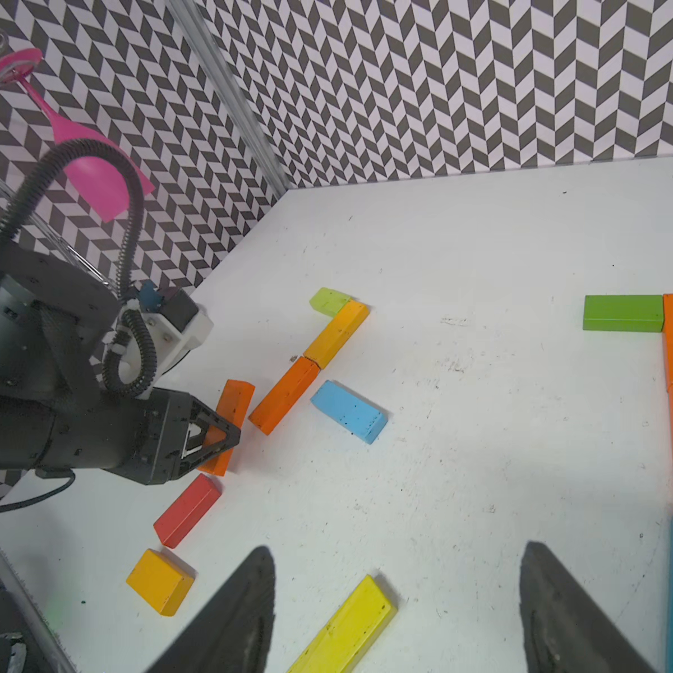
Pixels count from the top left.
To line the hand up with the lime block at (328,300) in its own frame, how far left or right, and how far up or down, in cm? It's 6.4 cm left and 7.9 cm down in the gripper's frame.
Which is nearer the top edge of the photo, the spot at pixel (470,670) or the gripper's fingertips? The gripper's fingertips are nearer the top of the photo than the spot at pixel (470,670).
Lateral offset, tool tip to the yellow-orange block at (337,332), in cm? That's 4.8 cm left.
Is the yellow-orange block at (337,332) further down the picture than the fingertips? No.
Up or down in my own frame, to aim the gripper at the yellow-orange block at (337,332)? Move down.
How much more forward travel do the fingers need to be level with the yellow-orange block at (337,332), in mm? Approximately 343 mm.
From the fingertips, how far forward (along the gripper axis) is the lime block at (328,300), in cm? 40.3 cm or so.
